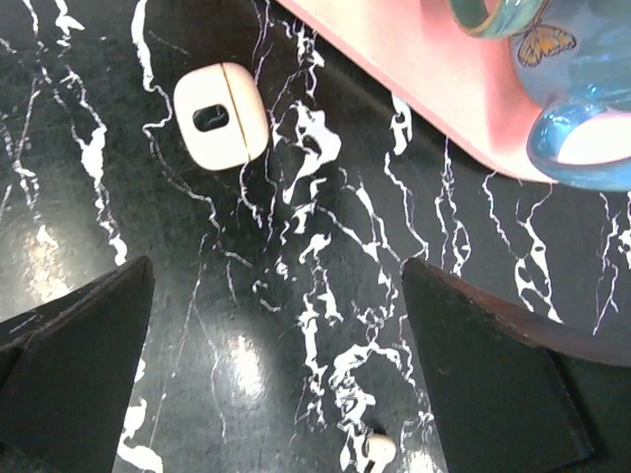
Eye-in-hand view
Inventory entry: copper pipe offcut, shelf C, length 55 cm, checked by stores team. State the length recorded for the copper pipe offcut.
The copper pipe offcut is recorded as 55 cm long.
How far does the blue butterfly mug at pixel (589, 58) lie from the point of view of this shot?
18.7 cm
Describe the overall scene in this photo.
A shiny black surface with white marble-like veins fills most of the view, with dark gripper fingers at the lower left and right. A small, rounded off-white case sits toward the upper left. Part of a pink tray with blue translucent drinkware shows in the upper right corner.
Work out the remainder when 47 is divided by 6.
The remainder is 5, because 6 times 7 is 42 and 47 minus 42 is 5.
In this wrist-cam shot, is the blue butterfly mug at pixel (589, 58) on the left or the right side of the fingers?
right
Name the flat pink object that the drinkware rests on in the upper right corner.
A pink tray
